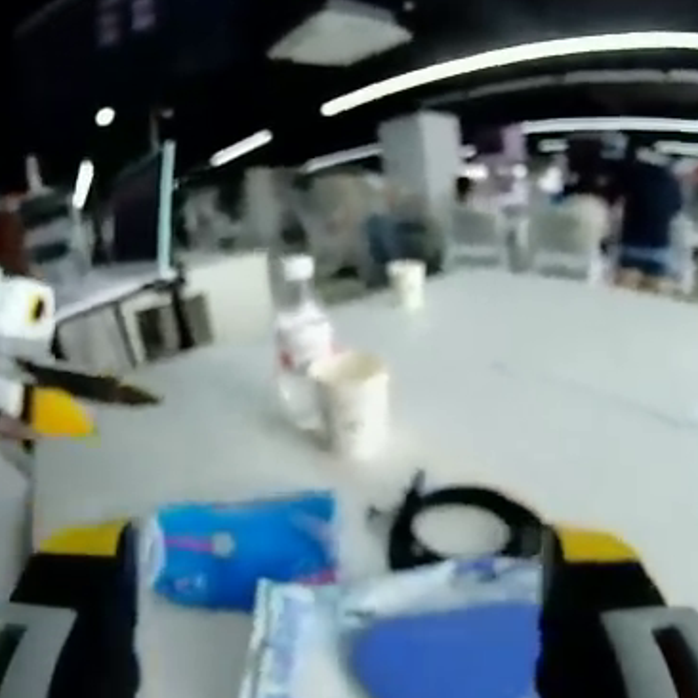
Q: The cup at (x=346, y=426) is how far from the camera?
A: approximately 0.357 m
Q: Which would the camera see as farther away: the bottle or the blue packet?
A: the bottle
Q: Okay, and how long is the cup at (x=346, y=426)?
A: approximately 0.101 m
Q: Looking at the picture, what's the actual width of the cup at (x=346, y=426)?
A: approximately 0.063 m
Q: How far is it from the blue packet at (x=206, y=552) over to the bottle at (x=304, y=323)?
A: approximately 0.225 m
